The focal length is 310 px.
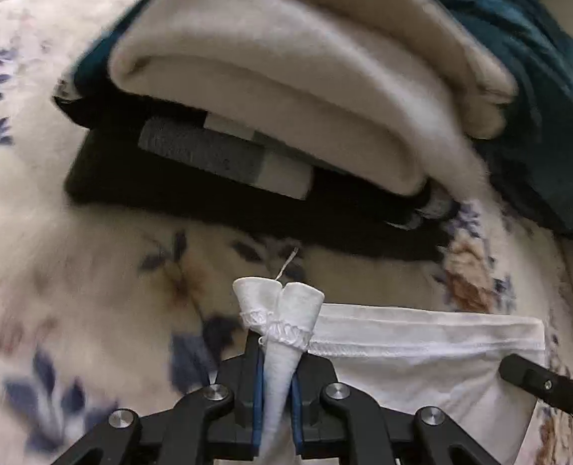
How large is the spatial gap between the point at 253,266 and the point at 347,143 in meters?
0.096

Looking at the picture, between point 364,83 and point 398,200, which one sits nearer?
point 364,83

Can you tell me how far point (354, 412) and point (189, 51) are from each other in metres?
0.135

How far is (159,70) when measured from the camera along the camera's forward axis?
0.109 metres

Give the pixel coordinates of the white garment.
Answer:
(410, 362)

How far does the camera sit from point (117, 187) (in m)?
0.158

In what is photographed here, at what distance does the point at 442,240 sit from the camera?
0.948 feet

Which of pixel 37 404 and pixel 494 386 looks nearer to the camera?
pixel 37 404

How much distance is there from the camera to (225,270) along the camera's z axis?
182 mm

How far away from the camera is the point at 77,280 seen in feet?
0.453

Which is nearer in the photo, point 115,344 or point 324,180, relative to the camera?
point 115,344

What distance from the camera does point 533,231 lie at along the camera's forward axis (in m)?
0.457

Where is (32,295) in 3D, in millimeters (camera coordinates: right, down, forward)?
(-137, 32, 121)

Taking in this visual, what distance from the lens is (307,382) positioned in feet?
0.275

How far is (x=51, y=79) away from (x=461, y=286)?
0.427m

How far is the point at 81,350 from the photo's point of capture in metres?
0.124

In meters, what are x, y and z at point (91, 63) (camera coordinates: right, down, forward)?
(-0.097, -0.088, 0.114)

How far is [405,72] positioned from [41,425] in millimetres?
266
